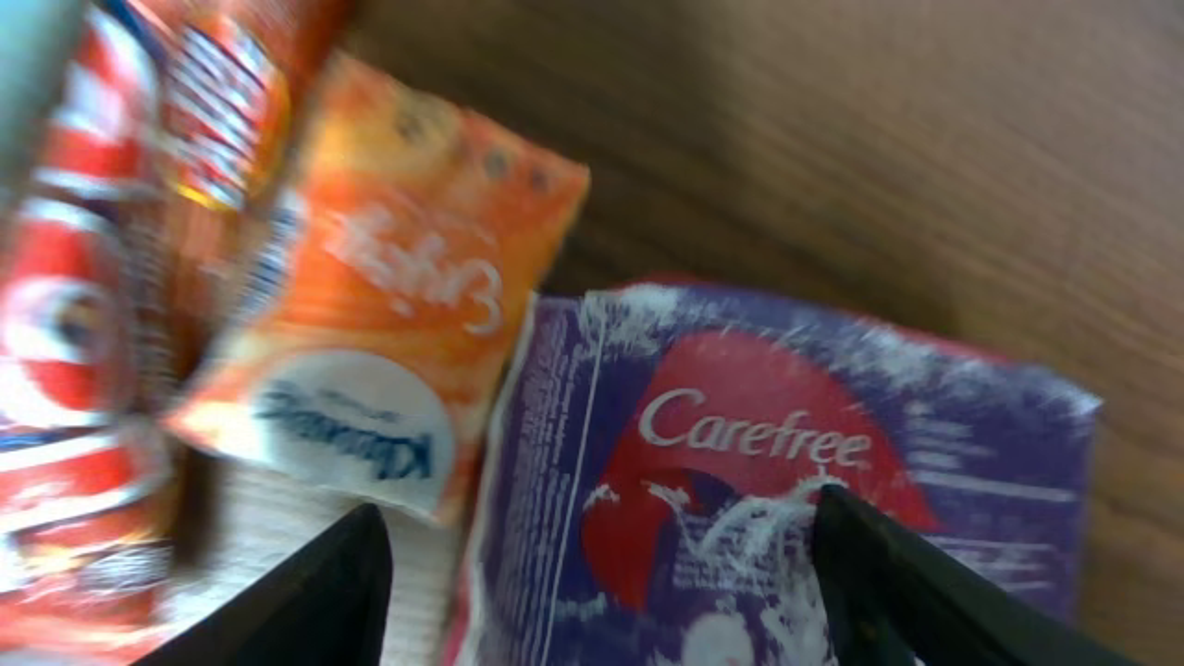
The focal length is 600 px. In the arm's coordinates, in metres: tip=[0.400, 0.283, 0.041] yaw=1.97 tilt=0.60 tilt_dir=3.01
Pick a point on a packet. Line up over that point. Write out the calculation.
Packet: pixel (346, 382)
Where the gripper would land: (585, 550)
Offset right in the picture ≈ -0.037 m
Offset up in the picture ≈ 0.026 m
Picture right, in the arm's axes = (cos(yaw), sin(yaw)) = (cos(1.97), sin(1.97)) = (-0.389, 0.921)
Picture up, in the arm's axes = (-sin(yaw), cos(yaw)) = (-0.921, -0.389)
Move = offset right × picture right + offset up × picture up = -0.037 × (-0.389, 0.921) + 0.026 × (-0.921, -0.389) = (-0.010, -0.044) m
New position = tip + move = (0.400, 0.283) + (-0.010, -0.044) = (0.390, 0.239) m
Length of the move = √((-0.010)² + (-0.044)²) = 0.045 m
Lined up before the move (within 0.02 m)? 0.045 ≥ 0.02, so no
